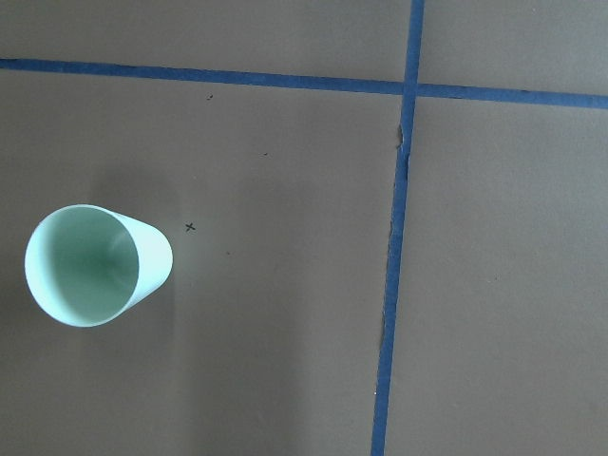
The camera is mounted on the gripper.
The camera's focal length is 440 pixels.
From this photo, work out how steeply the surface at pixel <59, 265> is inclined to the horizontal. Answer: 87°
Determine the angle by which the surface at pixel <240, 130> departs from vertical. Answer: 90°
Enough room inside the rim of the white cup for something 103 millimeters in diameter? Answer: Nope
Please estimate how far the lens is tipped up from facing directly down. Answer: 4°
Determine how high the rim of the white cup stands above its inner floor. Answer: 81 millimeters
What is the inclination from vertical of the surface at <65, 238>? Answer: 5°
